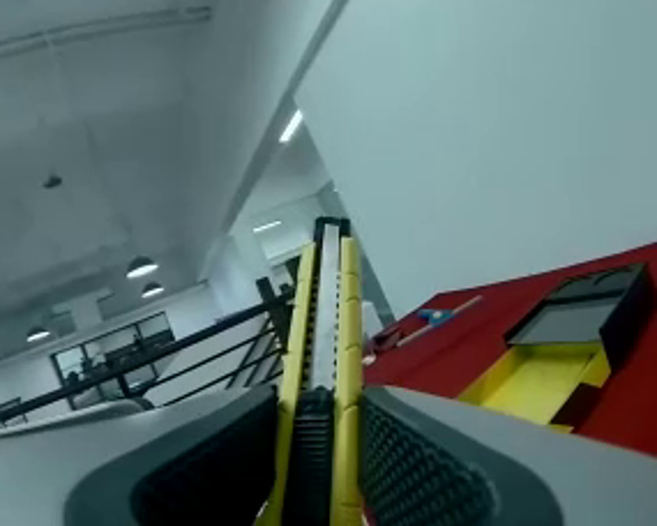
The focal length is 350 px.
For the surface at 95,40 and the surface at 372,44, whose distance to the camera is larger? the surface at 95,40
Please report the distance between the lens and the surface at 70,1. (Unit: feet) 5.3 feet
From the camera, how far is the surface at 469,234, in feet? 4.0 feet
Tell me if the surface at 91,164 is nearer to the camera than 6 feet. no
